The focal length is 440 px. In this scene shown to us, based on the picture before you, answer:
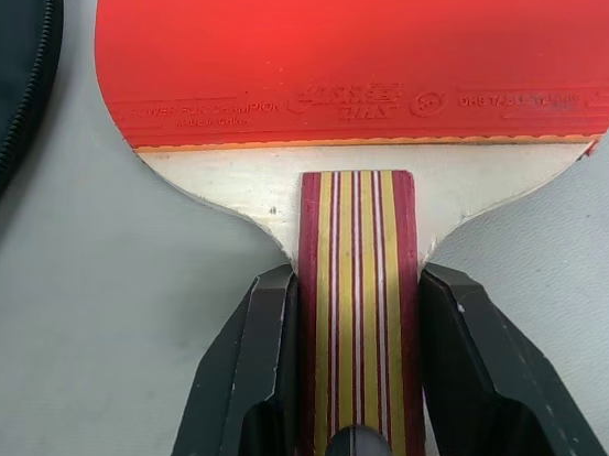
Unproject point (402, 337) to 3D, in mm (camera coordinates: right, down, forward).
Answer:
(19, 21, 82)

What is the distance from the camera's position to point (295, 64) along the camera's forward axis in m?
0.11

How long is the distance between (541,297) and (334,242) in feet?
0.18

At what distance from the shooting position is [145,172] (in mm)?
122

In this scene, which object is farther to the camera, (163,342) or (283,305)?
(163,342)

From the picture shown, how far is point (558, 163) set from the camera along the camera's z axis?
0.323 ft

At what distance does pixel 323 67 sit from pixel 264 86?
0.01m

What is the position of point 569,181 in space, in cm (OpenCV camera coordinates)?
(6.9, -1.2, 11.3)

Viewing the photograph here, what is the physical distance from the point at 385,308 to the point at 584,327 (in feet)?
0.17

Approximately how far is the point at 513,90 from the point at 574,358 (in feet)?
0.21

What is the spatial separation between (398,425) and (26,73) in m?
0.13

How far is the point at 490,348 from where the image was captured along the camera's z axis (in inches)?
2.52

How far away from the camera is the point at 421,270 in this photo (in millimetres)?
90

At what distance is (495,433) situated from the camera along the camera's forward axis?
62mm

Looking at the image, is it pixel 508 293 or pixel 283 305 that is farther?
pixel 508 293

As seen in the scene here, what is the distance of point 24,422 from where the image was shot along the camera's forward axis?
101 millimetres

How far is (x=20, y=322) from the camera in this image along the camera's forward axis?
0.11m

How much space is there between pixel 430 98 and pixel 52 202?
10.4 cm

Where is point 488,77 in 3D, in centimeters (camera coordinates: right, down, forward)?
(4.3, -3.6, 10.2)

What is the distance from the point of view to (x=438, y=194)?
0.318 ft

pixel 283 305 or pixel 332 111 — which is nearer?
pixel 283 305
